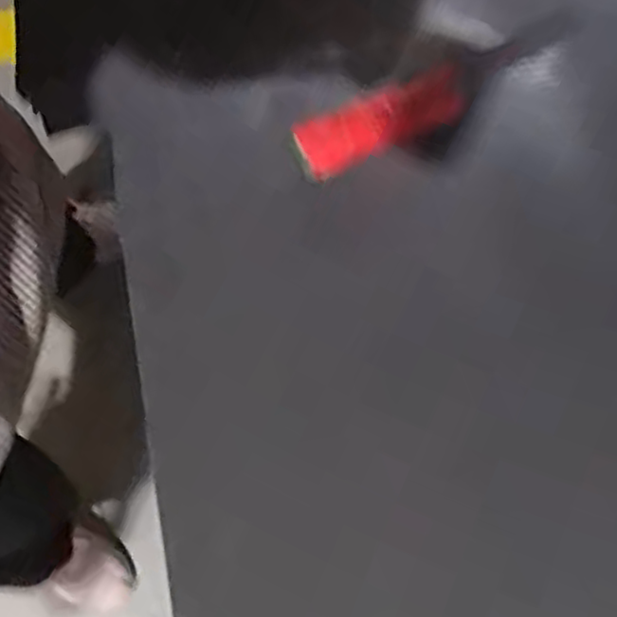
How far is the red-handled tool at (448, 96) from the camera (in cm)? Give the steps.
Opposite edges: (297, 155), (572, 25)
Real size parallel to the image plane ≈ 19.4 cm
Size in pixels = √((572 - 297)² + (155 - 25)²) = 304 px
Focal length ≈ 690 px
Distance from the camera = focal length × real size / size in pixels = 690 × 19.4 / 304 = 44.0 cm
